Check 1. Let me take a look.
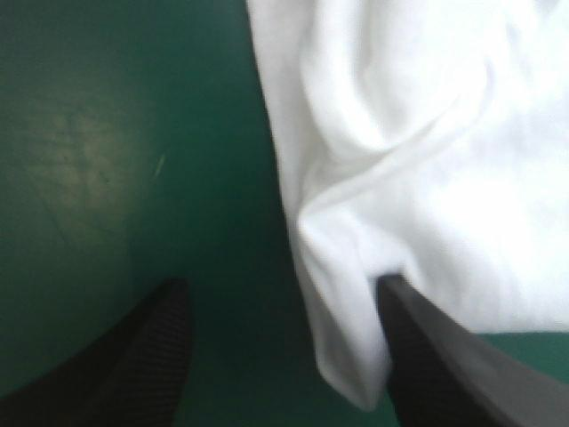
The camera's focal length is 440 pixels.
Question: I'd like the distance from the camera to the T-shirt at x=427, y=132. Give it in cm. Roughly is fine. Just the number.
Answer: 10

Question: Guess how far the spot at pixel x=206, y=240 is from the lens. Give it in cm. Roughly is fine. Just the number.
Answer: 11

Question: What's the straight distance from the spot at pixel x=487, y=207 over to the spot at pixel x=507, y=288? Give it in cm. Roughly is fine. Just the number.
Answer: 2

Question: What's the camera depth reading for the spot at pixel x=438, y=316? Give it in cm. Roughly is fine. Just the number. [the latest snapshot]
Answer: 9

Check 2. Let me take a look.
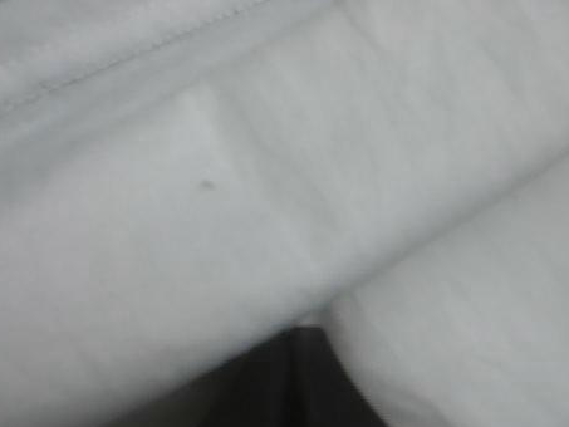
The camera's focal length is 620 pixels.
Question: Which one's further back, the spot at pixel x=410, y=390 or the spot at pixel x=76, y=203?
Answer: spot at pixel x=410, y=390

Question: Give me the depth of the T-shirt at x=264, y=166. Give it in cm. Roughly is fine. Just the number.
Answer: 10

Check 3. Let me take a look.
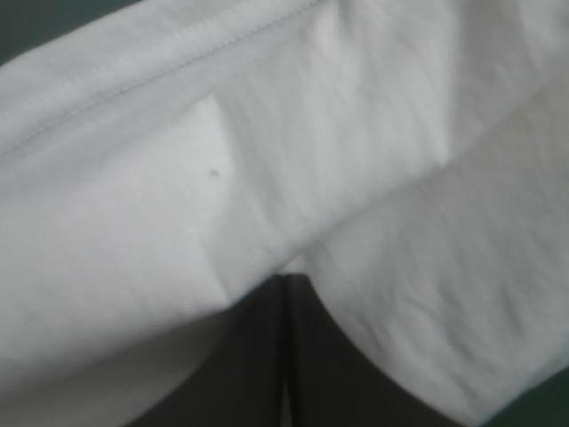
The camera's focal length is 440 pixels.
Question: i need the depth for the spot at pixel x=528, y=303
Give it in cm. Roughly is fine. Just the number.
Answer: 13

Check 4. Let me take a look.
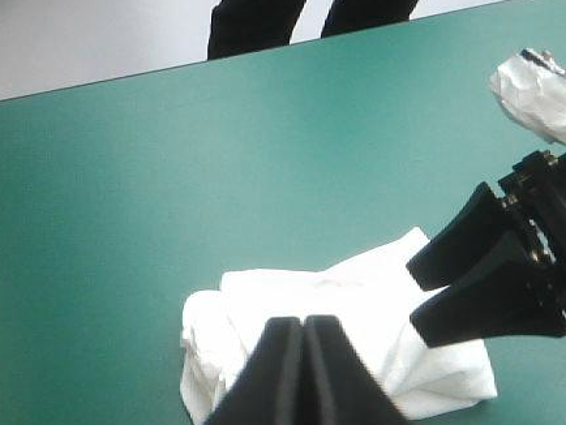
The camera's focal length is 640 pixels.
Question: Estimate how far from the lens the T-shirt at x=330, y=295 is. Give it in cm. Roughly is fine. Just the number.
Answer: 54

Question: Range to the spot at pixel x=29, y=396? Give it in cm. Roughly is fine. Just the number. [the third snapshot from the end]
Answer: 9

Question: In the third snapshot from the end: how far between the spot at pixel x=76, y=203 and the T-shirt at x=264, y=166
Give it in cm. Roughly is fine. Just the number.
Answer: 3

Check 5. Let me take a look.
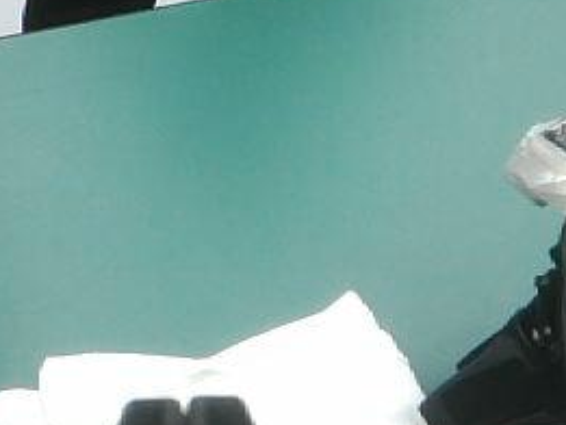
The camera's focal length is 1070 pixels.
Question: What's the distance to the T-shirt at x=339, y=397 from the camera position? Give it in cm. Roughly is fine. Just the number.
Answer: 58

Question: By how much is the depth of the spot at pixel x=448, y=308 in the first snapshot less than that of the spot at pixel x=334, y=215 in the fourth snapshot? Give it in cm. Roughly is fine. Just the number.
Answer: 48

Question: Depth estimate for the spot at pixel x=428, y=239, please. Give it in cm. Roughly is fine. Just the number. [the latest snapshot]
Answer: 65

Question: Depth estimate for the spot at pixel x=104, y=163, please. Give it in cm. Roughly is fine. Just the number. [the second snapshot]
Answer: 10

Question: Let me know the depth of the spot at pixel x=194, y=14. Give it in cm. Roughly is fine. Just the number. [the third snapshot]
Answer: 12

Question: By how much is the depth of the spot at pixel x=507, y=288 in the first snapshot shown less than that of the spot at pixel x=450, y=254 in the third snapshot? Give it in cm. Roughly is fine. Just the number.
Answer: 2

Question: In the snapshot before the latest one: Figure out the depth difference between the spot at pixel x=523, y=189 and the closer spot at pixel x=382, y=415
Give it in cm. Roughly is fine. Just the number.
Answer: 24

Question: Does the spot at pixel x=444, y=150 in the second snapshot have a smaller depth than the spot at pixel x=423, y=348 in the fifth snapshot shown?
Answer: Yes

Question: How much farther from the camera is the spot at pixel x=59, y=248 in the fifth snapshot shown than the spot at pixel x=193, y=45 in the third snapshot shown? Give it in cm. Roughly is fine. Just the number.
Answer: 50

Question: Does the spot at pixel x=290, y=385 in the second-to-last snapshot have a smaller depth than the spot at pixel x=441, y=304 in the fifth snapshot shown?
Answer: Yes

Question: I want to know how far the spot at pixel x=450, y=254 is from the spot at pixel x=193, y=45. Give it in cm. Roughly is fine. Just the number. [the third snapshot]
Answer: 9

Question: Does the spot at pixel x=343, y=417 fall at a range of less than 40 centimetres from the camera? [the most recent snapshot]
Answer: No

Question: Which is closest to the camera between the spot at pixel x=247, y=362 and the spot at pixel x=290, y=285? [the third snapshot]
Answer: spot at pixel x=247, y=362

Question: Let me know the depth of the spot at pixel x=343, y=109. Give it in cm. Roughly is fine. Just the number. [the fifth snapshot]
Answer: 70

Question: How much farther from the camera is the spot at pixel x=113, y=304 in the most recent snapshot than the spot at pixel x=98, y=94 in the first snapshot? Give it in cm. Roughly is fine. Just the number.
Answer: 50

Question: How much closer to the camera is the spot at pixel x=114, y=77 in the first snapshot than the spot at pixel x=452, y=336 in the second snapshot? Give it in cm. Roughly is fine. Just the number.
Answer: 2

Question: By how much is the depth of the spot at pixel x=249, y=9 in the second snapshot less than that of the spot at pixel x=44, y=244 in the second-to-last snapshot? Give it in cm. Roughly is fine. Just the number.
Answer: 45

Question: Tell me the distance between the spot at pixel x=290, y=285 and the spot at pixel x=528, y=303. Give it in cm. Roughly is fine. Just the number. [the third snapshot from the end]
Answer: 7

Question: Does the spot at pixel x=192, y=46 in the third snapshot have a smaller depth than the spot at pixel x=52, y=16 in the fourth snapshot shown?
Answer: Yes

